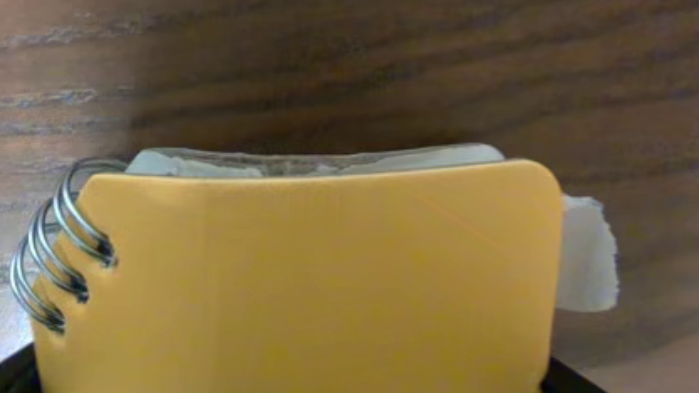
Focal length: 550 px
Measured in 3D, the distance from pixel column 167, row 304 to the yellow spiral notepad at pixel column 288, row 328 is 1.6 centimetres.
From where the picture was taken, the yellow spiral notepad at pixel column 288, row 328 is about 6.9 centimetres away.
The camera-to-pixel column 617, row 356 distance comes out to 10.2 centimetres.
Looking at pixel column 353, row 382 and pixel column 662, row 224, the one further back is pixel column 662, row 224.
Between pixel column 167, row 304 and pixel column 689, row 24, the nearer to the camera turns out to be pixel column 167, row 304.
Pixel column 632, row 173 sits 9.5 centimetres from the camera.
